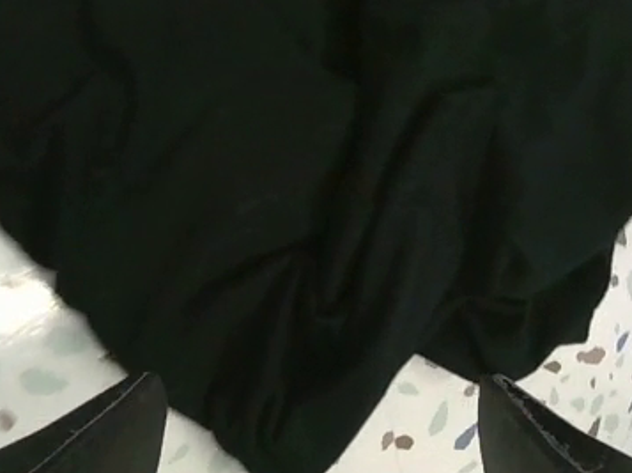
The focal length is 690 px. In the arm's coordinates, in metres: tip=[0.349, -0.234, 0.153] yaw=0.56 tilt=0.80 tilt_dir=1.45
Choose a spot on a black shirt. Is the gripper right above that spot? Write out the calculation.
Black shirt: at (310, 107)
Where the gripper would land: (130, 260)
Offset right in the picture ≈ 0.072 m
Offset up in the picture ≈ 0.056 m
Picture right, in the arm's axes = (cos(yaw), sin(yaw)) = (cos(0.56), sin(0.56)) = (0.847, 0.531)
Picture up, in the arm's axes = (-sin(yaw), cos(yaw)) = (-0.531, 0.847)
Move = offset right × picture right + offset up × picture up = 0.072 × (0.847, 0.531) + 0.056 × (-0.531, 0.847) = (0.031, 0.086) m
Target = tip + move = (0.349, -0.234) + (0.031, 0.086) = (0.380, -0.148) m
Length of the move = √(0.031² + 0.086²) = 0.091 m
Lined up (within 0.02 m)? 0.091 ≥ 0.02, so no
